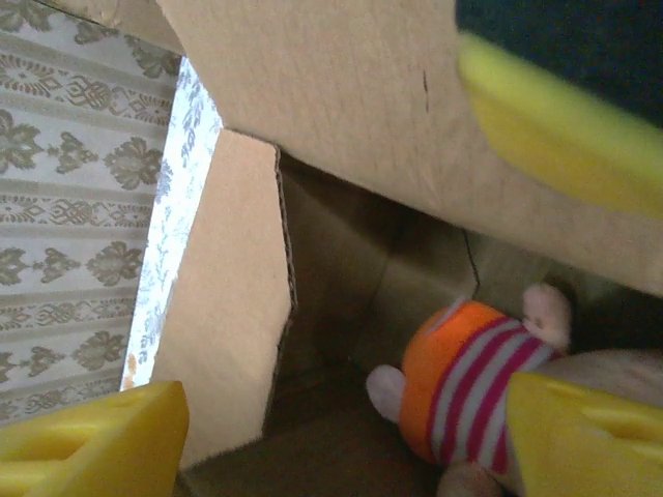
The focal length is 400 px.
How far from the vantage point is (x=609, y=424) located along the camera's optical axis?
0.230ft

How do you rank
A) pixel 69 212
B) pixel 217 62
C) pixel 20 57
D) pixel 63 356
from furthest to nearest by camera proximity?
pixel 63 356 > pixel 69 212 > pixel 20 57 > pixel 217 62

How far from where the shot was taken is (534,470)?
0.08 m

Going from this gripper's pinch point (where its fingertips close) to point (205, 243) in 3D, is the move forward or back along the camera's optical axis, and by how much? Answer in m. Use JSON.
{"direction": "forward", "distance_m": 0.057}

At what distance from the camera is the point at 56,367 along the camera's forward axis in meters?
0.55

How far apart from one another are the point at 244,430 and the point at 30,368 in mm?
551

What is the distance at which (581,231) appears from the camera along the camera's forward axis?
0.07 metres

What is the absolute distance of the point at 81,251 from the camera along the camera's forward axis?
511 mm

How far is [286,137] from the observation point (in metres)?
0.12

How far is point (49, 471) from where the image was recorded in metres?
0.06

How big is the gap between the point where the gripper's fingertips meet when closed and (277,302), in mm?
40

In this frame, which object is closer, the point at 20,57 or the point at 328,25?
the point at 328,25

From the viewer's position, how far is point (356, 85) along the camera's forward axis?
0.09 m

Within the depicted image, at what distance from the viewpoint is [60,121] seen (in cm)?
43.8

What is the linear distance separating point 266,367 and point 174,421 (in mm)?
42

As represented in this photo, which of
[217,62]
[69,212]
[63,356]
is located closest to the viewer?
[217,62]

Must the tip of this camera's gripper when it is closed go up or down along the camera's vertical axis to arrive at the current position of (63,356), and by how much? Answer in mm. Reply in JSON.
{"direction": "down", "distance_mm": 115}

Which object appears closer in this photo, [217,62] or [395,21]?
[395,21]

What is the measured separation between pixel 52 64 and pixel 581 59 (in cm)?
52.2

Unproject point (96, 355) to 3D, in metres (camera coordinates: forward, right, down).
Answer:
(0.590, -0.351, 0.157)

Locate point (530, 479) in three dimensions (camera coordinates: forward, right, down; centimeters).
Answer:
(7.8, 3.8, 4.5)

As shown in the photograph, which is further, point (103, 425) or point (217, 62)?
point (217, 62)

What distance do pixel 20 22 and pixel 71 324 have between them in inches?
14.27

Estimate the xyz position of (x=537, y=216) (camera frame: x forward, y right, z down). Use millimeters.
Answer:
(75, 38, -6)

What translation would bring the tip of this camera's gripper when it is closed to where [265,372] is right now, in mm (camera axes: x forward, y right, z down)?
(33, -24, 4)

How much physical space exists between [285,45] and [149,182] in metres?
0.50

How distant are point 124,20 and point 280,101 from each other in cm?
15.3
